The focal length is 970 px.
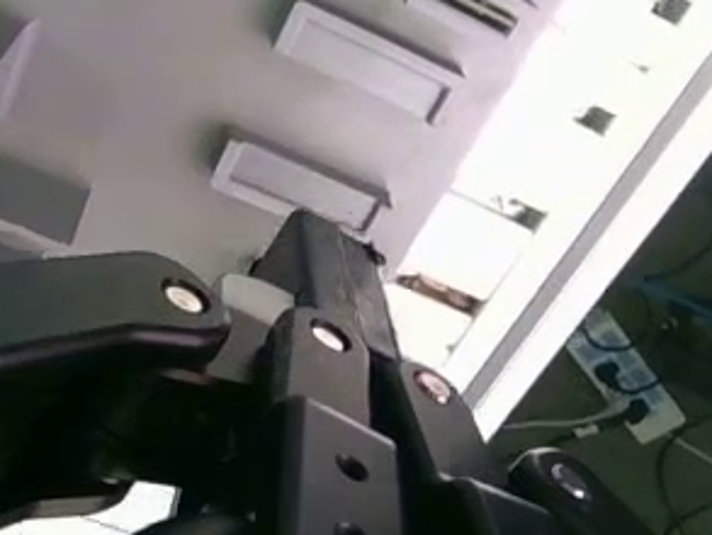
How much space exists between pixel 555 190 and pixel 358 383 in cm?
23.5

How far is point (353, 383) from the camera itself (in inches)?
4.66

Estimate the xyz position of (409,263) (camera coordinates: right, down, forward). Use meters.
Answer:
(0.018, -0.001, 0.349)

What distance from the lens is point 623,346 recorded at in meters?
1.367

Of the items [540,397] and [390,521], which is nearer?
[390,521]

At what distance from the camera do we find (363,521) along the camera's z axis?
0.089 m

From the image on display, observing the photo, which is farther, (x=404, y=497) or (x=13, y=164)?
(x=13, y=164)

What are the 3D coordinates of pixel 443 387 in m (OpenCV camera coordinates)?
(0.012, 0.017, 0.134)

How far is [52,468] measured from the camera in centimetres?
10.5

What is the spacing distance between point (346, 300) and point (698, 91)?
0.226 metres

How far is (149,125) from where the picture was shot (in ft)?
1.003

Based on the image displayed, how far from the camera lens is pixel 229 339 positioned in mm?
123

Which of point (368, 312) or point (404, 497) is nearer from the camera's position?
point (404, 497)

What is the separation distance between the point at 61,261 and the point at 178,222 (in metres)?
0.217

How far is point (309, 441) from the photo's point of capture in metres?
0.095

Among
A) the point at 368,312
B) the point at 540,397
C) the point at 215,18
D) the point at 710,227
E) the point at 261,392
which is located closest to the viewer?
the point at 261,392

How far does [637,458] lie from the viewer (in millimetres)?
1492

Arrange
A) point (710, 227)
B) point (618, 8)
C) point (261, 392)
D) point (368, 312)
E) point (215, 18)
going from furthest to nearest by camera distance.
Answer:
point (710, 227), point (618, 8), point (215, 18), point (368, 312), point (261, 392)

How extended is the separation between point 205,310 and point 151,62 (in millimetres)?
196

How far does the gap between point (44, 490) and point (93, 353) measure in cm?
1.8

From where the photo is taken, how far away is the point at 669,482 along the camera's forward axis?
152.5cm

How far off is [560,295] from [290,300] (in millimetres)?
235

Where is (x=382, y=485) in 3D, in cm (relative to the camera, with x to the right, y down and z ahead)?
(0.3, 2.2, 9.6)
